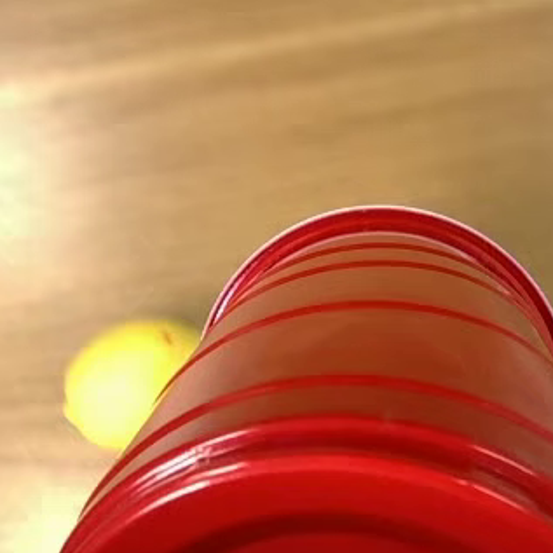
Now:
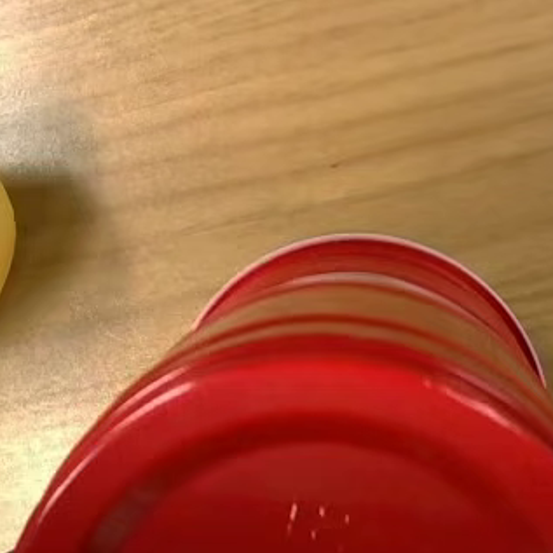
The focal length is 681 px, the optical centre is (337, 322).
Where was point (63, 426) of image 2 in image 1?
hidden
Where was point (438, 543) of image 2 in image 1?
moved
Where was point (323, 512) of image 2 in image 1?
moved
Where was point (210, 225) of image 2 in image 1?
hidden
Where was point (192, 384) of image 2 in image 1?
moved
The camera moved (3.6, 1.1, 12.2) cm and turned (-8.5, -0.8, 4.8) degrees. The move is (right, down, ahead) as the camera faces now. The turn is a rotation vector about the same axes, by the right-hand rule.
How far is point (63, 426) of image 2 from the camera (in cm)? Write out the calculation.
Same point in image 1: hidden, so can't triangulate
Depth ≈ 18.2 cm
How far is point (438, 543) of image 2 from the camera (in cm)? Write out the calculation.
Same point in image 1: it moved, so can't triangulate
Depth ≈ 6.5 cm
